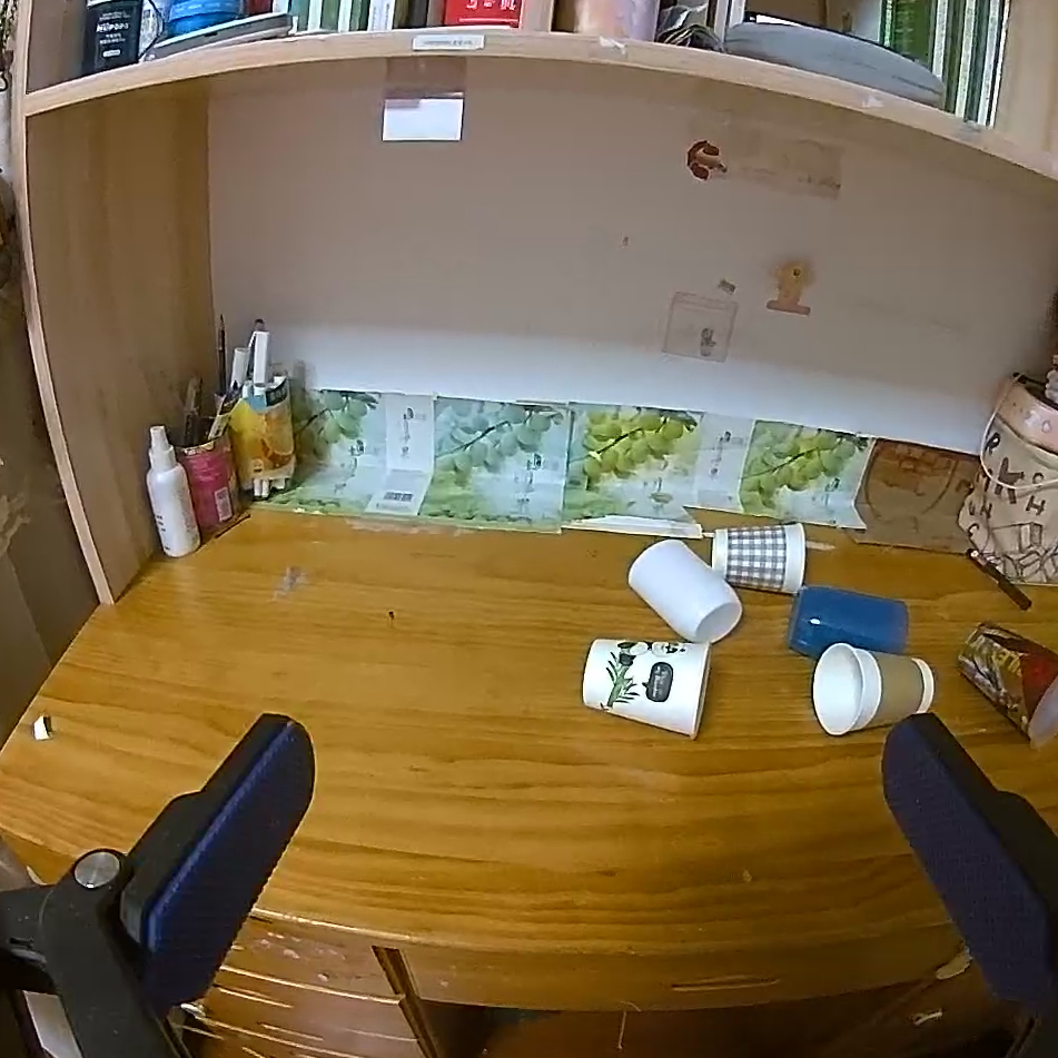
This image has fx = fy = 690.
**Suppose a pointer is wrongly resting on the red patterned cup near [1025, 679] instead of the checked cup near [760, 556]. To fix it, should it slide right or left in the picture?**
Left.

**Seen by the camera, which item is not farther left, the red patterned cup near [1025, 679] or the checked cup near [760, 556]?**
The red patterned cup.

